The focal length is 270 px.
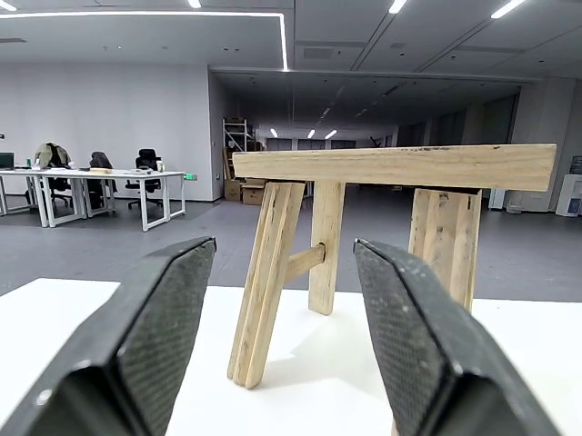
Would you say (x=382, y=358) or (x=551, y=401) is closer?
(x=382, y=358)

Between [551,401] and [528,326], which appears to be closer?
[551,401]

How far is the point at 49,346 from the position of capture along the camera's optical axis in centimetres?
33.1

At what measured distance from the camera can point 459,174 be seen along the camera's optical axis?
0.552ft

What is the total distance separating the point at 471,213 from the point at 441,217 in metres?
0.017

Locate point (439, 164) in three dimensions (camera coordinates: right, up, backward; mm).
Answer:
(93, 42, -173)

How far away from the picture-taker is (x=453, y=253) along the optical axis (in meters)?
0.182

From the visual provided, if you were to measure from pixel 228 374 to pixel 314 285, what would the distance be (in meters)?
0.173

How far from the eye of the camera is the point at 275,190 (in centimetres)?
27.2

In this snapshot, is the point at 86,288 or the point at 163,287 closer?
the point at 163,287

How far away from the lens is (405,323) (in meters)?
0.064

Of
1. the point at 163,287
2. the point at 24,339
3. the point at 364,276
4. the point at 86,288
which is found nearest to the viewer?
the point at 163,287

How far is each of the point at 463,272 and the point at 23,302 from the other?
0.582 meters

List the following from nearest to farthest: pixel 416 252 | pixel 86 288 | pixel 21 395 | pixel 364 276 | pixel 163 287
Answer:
pixel 163 287
pixel 364 276
pixel 416 252
pixel 21 395
pixel 86 288

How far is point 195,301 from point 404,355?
6.0 centimetres

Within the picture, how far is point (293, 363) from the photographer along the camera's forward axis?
0.318 metres

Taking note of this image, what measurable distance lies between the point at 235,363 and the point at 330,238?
0.190m

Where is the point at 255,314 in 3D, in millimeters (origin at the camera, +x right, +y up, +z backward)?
(-36, -83, -277)

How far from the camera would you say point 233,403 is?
0.265m

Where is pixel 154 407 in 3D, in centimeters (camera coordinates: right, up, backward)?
(-3.0, -3.8, -6.0)

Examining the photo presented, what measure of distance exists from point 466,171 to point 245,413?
267 millimetres

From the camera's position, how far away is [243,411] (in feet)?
0.848

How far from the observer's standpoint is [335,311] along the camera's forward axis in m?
0.433
